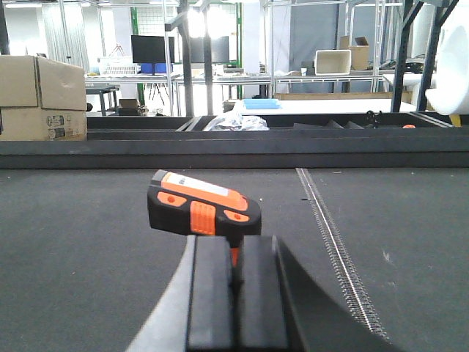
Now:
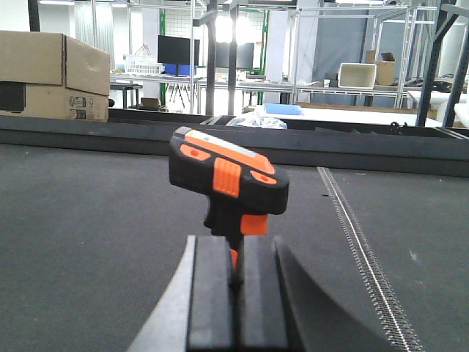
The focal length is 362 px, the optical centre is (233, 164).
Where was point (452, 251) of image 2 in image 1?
[422, 248]
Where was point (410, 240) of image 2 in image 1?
[383, 240]
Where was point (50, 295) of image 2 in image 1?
[48, 332]
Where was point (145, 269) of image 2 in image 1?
[136, 295]
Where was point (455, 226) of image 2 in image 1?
[425, 221]
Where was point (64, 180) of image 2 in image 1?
[49, 206]
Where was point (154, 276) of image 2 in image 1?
[145, 302]
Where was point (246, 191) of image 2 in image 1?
[221, 231]
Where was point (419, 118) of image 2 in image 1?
[393, 104]
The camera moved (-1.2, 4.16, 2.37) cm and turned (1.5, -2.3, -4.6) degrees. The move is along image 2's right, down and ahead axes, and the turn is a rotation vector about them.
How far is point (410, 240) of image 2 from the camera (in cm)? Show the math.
In image 1: (383, 240)
Lens distortion: small
Corrected for the turn = (383, 240) rotated by (-1.5, 2.3, 4.6) degrees = (394, 264)
Parallax in y = 264 − 240 = 24 px
Pixels from centre = 264 − 164 = 100 px
Depth = (focal length × move down − pixels from centre × move ahead) / parallax = (362 × 4.16 − 100 × 2.37) / 24 = (1505.92 − 237) / 24 = 1268.92 / 24 = 52.9 cm
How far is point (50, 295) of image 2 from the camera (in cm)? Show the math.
In image 1: (48, 332)
Lens distortion: small
Corrected for the turn = (48, 332) rotated by (-1.5, 2.3, 4.6) degrees = (51, 325)
Parallax in y = 325 − 295 = 30 px
Pixels from centre = 325 − 164 = 161 px
Depth = (focal length × move down − pixels from centre × move ahead) / parallax = (362 × 4.16 − 161 × 2.37) / 30 = (1505.92 − 381.57) / 30 = 1124.35 / 30 = 37.5 cm
